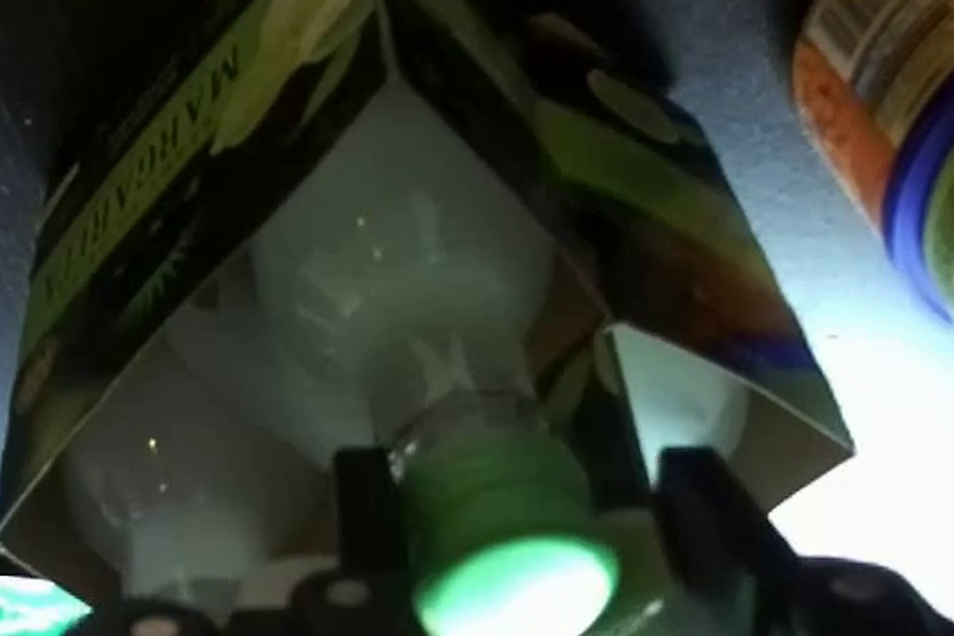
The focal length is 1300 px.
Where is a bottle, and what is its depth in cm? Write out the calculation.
Pixel: (399, 248)
Edges: (339, 144), (587, 626)
Size in pixels = √((587 − 339)² + (626 − 144)²) = 542 px
Real size ≈ 7.4 cm
Distance from the camera = focal length × real size ÷ size in pixels = 1300 × 7.4 ÷ 542 = 17.7 cm
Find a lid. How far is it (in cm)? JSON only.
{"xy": [509, 550], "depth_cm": 15.2}
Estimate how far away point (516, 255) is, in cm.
18.6
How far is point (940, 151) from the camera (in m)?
0.240
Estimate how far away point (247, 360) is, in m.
0.199
